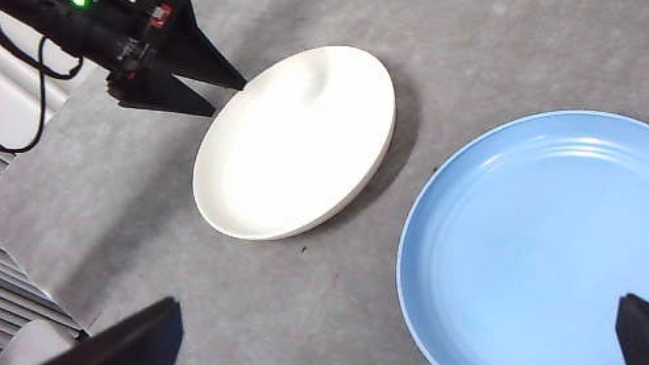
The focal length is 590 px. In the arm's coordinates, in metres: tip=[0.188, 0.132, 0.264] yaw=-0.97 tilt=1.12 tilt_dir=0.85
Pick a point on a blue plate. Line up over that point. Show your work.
Blue plate: pixel (566, 252)
Spot straight below the gripper: below the image
Error right in the image ≈ 0.003 m
Error up in the image ≈ 0.142 m
Image right, in the arm's axes = (cos(yaw), sin(yaw)) = (cos(-0.97), sin(-0.97)) = (0.565, -0.825)
Image up, in the arm's axes = (-sin(yaw), cos(yaw)) = (0.825, 0.565)
Move = error right × image right + error up × image up = 0.003 × (0.565, -0.825) + 0.142 × (0.825, 0.565) = (0.119, 0.078) m
Goal = tip + move = (0.188, 0.132) + (0.119, 0.078) = (0.307, 0.210) m
Length of the move = √(0.119² + 0.078²) = 0.142 m
Lined up before moving (within 0.02 m)? 0.142 ≥ 0.02, so no
